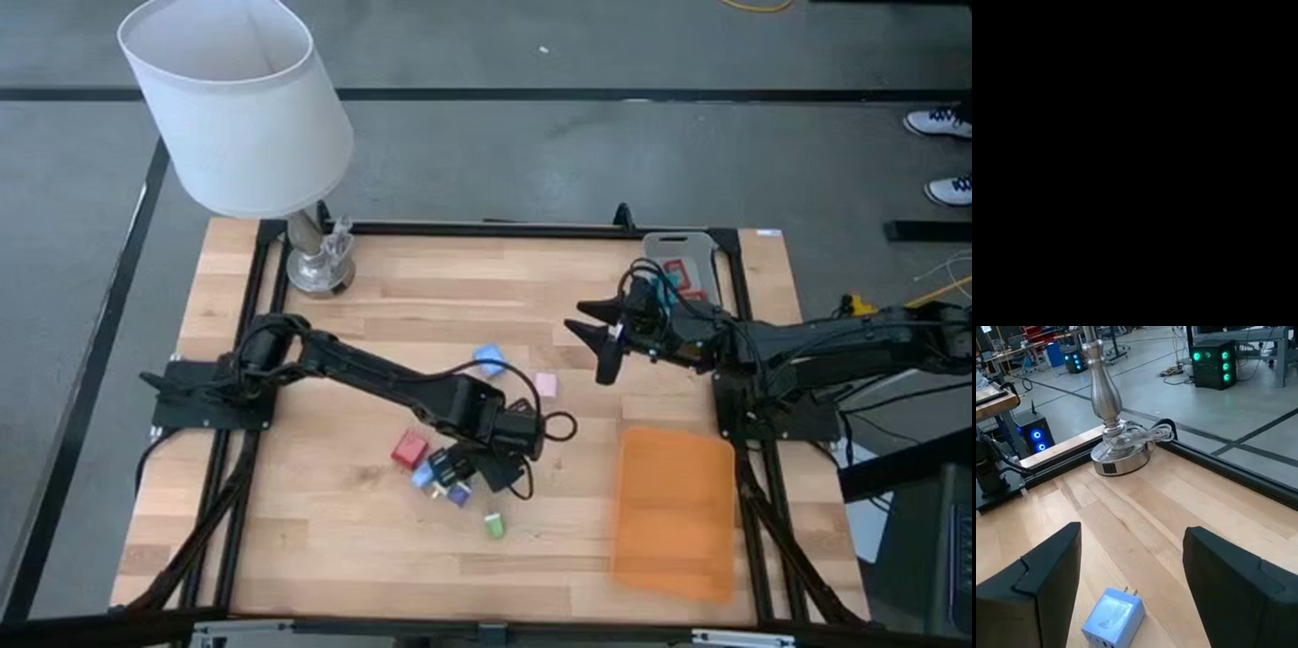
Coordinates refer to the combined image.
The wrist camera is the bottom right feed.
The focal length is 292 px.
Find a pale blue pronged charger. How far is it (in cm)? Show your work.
Pixel: (1113, 617)
Edges: (1093, 609), (1136, 631)
Apparent span = √((1136 - 1093)² + (631 - 609)²) = 48 px
Actual span ≈ 5.0 cm
Depth = focal length · actual span / apparent span = 292 · 5.0 / 48 = 30.4 cm
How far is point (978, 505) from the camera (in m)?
0.605
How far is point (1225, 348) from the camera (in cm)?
315.9
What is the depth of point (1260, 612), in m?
0.060
